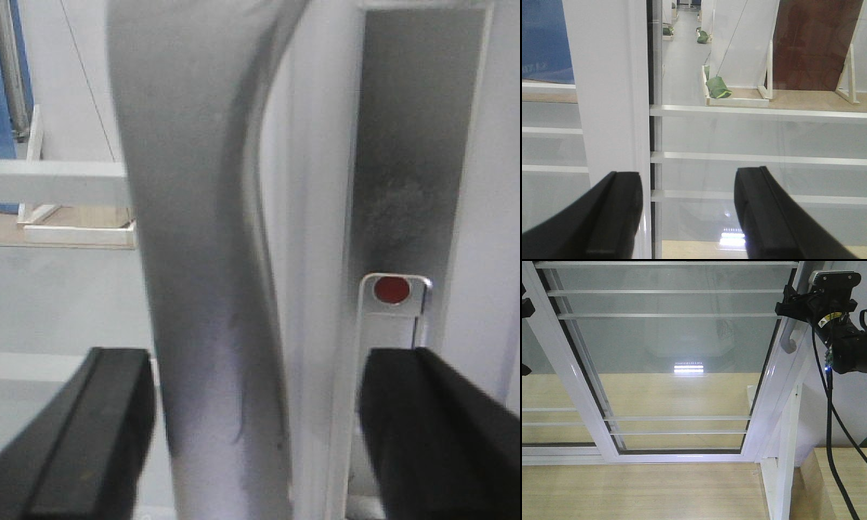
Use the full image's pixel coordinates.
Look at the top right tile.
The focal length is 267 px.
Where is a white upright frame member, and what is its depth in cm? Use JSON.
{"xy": [609, 87], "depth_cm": 29.8}
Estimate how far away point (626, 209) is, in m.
0.087
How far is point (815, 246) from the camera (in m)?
0.069
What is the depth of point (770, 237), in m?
0.074
